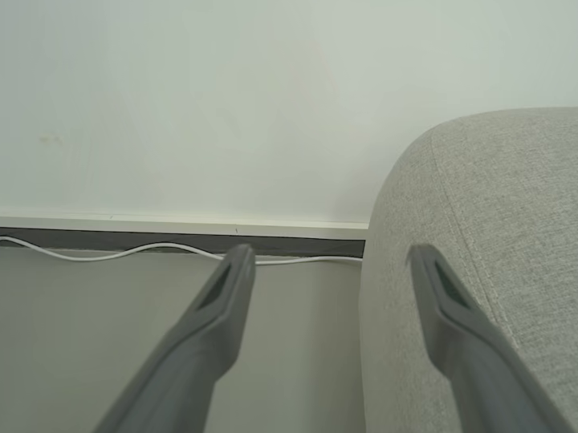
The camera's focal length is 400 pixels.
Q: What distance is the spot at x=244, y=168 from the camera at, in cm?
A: Roughly 59.5 centimetres.
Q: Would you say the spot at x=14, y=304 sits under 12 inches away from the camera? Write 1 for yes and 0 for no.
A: 0
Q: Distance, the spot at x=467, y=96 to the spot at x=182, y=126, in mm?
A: Roughly 380 millimetres.
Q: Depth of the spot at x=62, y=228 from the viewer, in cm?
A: Roughly 70.0 centimetres.
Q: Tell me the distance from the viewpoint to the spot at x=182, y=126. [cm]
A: Roughly 56.3 centimetres.
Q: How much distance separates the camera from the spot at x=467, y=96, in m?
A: Roughly 0.486 metres.
